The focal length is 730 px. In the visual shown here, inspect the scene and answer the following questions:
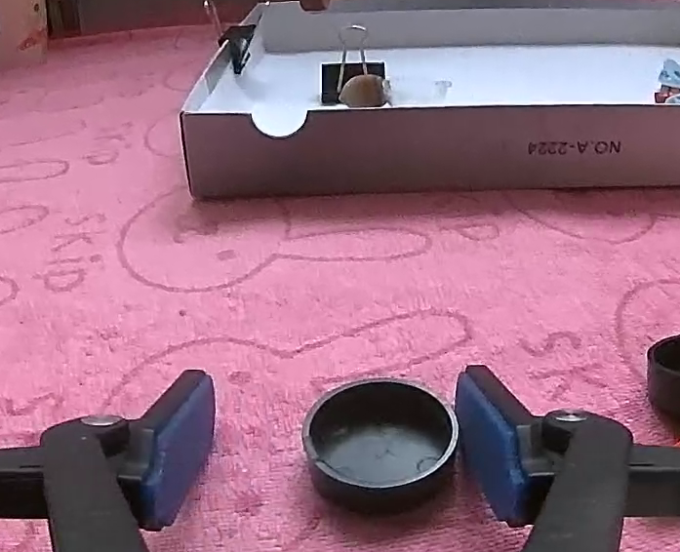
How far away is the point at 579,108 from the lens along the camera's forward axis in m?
0.253

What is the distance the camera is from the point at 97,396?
18.7cm

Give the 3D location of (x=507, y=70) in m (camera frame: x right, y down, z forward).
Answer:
(0.099, -0.120, 0.408)

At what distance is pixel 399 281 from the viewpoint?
0.743ft

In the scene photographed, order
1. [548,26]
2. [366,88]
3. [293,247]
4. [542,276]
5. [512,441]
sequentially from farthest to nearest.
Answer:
[548,26], [366,88], [293,247], [542,276], [512,441]

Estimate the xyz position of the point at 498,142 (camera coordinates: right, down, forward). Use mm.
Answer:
(58, -49, 262)

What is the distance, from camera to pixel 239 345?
0.203m

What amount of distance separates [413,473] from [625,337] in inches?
3.25

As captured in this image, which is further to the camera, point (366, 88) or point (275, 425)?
point (366, 88)

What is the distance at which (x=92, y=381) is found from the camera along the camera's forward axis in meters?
0.192

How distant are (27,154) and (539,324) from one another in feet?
0.868

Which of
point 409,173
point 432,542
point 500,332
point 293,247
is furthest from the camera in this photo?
point 409,173

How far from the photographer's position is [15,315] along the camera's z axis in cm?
22.0

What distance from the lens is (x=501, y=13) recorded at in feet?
1.475

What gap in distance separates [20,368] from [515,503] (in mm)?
150

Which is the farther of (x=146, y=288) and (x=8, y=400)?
(x=146, y=288)

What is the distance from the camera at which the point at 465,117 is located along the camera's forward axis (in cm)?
25.7

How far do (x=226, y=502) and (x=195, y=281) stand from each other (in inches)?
3.67

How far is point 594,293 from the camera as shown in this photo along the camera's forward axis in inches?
8.45

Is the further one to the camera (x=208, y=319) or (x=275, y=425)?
(x=208, y=319)

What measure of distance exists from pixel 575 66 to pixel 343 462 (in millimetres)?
335

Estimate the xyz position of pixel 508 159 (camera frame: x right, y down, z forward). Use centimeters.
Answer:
(6.3, -4.3, 26.6)

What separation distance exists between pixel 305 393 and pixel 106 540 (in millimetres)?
114
